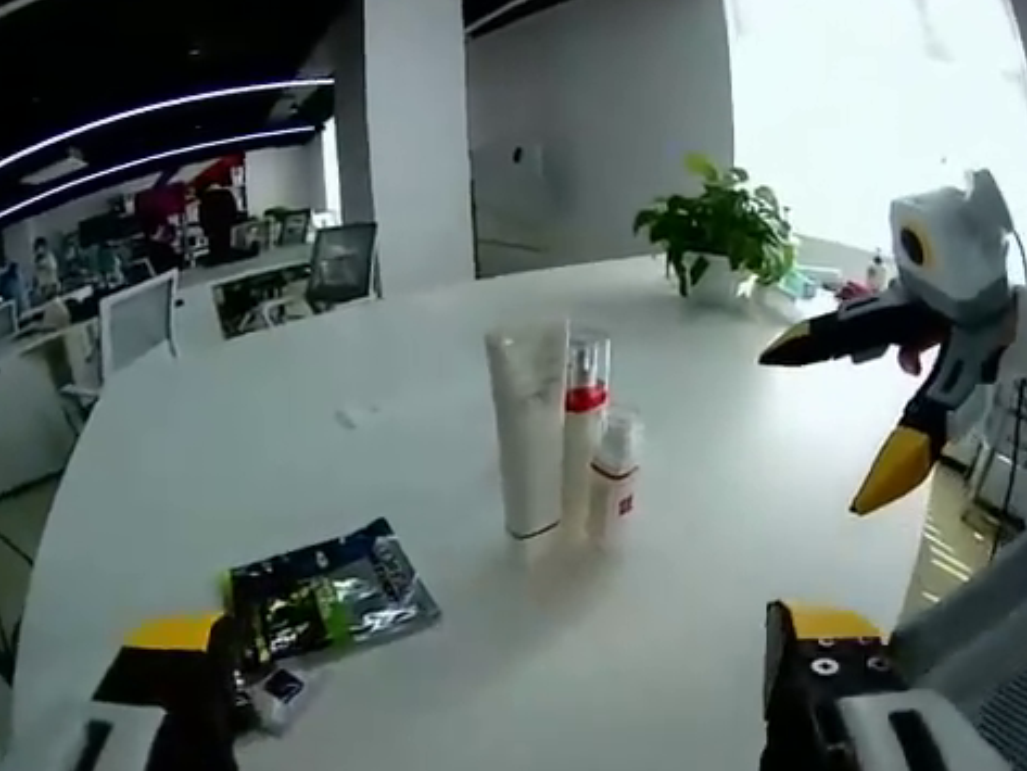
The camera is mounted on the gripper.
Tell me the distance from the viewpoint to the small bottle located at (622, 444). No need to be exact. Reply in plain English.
In camera coordinates, the small bottle located at (622, 444) has a depth of 30 cm.
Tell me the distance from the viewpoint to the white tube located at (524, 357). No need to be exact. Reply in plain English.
In camera coordinates, the white tube located at (524, 357) has a depth of 27 cm.
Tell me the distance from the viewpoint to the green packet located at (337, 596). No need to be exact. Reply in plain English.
In camera coordinates, the green packet located at (337, 596) has a depth of 31 cm.
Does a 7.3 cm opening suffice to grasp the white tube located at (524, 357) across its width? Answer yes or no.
Yes
